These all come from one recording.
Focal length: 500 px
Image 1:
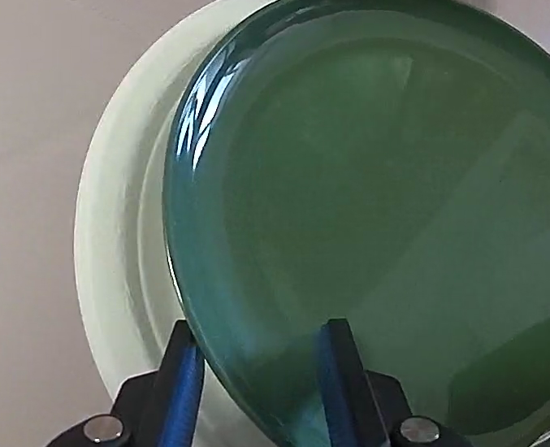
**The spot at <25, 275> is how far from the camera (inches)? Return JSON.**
{"answer_in": 5.9}

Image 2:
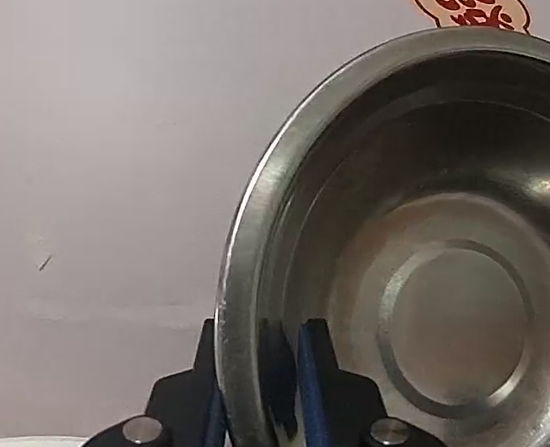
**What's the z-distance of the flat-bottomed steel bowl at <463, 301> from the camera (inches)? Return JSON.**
{"answer_in": 5.9}

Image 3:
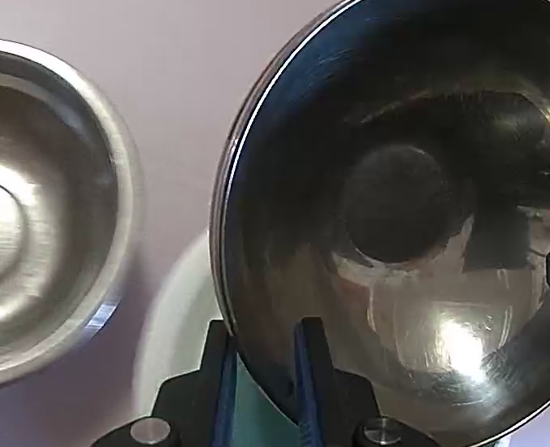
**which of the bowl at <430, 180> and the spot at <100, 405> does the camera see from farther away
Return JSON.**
{"answer": "spot at <100, 405>"}

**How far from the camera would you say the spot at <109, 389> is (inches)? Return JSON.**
{"answer_in": 8.3}

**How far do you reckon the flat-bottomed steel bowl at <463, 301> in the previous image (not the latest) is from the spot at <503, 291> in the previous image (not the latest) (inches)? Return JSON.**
{"answer_in": 0.6}

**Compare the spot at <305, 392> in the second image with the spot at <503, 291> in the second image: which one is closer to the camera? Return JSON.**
{"answer": "spot at <305, 392> in the second image"}

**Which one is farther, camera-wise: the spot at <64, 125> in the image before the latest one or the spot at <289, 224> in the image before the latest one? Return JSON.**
{"answer": "spot at <64, 125> in the image before the latest one"}

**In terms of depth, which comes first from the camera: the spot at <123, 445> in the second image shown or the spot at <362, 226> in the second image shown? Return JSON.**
{"answer": "spot at <123, 445> in the second image shown"}

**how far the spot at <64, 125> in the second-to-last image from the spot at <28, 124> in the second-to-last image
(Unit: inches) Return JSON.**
{"answer_in": 0.5}

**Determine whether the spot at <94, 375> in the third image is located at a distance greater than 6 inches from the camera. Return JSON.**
{"answer": true}

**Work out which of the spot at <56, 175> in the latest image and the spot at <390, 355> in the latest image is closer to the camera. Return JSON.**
{"answer": "spot at <390, 355> in the latest image"}

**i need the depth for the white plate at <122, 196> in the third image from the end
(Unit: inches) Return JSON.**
{"answer_in": 5.6}

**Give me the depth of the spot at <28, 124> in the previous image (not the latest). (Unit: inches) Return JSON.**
{"answer_in": 6.0}

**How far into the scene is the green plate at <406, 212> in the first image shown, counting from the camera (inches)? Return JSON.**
{"answer_in": 5.8}

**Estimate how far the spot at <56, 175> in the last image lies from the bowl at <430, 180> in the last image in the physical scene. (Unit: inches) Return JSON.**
{"answer_in": 6.5}

